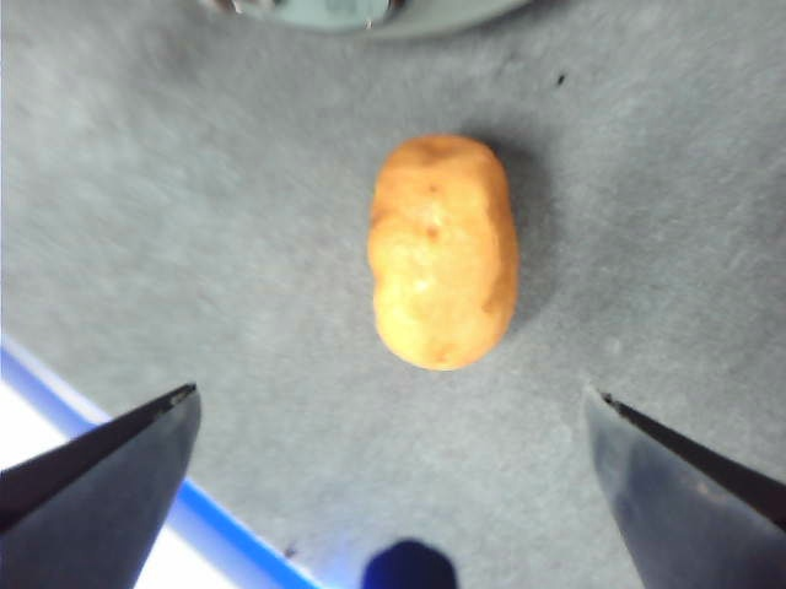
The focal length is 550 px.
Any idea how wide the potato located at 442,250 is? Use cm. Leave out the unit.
5.9
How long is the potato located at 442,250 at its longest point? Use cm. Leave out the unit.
9.2
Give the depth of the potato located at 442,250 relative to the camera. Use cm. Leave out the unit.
19.8
